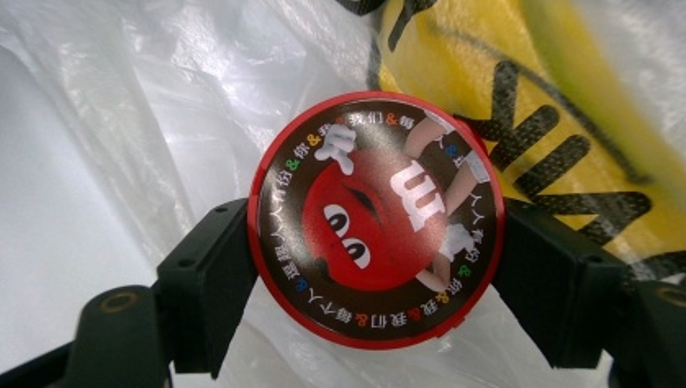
i need the depth for the spot at pixel <426, 130>
Use a full sentence.
=> The distance from the camera to the spot at pixel <426, 130> comes out to 80 mm.
i need the depth for the round red candy tin at <375, 220>
Use a full sentence.
=> The distance from the camera to the round red candy tin at <375, 220> comes out to 82 mm.
i need the depth for the spot at pixel <192, 156>
Use a full sentence.
=> The distance from the camera to the spot at pixel <192, 156> comes out to 163 mm.
i need the depth for the spot at pixel <99, 266>
Use a full sentence.
=> The distance from the camera to the spot at pixel <99, 266> comes out to 155 mm.
i need the depth for the spot at pixel <341, 113>
Use a full sentence.
=> The distance from the camera to the spot at pixel <341, 113> comes out to 80 mm.
i need the depth for the spot at pixel <431, 180>
Use a full sentence.
=> The distance from the camera to the spot at pixel <431, 180> comes out to 81 mm.
Determine whether the spot at pixel <105, 166> is located at a distance greater than 90 mm from the camera.
=> yes
How far off is the spot at pixel <112, 36> from whoever took this picture? Use a full sentence.
=> The spot at pixel <112, 36> lies at roughly 170 mm from the camera.
